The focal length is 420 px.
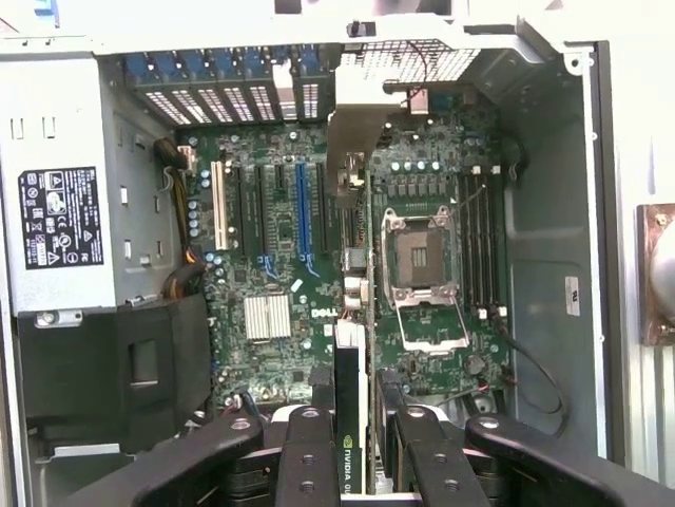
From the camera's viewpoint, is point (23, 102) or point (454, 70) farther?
point (454, 70)

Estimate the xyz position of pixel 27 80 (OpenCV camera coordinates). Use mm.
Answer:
(-200, -115, 267)

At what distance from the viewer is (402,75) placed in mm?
366

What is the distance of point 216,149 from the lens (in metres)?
0.413

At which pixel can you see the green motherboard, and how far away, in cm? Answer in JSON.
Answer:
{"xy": [273, 264], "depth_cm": 41.7}

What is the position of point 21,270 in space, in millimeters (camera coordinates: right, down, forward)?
(-205, 8, 268)

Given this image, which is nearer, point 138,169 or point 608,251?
point 608,251

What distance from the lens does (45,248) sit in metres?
0.268

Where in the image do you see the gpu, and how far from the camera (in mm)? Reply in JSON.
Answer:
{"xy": [349, 369], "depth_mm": 135}

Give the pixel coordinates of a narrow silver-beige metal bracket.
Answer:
[347, 148]

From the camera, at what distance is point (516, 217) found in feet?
1.353

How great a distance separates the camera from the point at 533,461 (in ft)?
0.288

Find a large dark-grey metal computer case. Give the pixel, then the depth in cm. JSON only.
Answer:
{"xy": [547, 264], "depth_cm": 35.4}

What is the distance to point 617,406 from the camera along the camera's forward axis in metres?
0.284

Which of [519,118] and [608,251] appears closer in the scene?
[608,251]

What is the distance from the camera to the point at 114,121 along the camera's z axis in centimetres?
28.6

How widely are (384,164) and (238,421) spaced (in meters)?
0.355

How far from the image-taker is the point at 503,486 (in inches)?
3.74

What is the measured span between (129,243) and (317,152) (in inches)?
7.95

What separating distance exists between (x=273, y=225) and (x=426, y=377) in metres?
0.220

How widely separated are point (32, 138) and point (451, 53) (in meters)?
0.308
